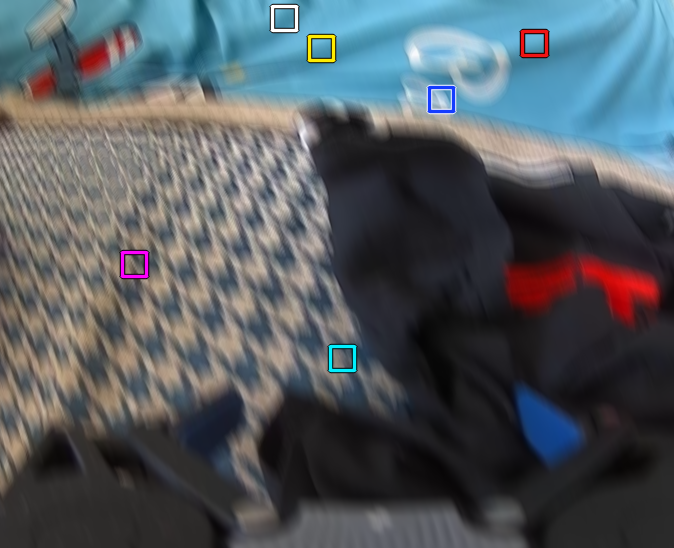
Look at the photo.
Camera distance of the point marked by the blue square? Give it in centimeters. Close to 29.1 cm.
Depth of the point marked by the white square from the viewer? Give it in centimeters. Close to 27.9 cm.
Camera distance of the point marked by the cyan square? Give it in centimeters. Around 18.8 cm.
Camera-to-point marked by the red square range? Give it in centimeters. Maybe 25.2 cm.
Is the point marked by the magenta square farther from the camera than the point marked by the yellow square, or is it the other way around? That would be the point marked by the yellow square.
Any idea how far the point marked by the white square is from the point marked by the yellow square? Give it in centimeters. Just about 4.1 cm.
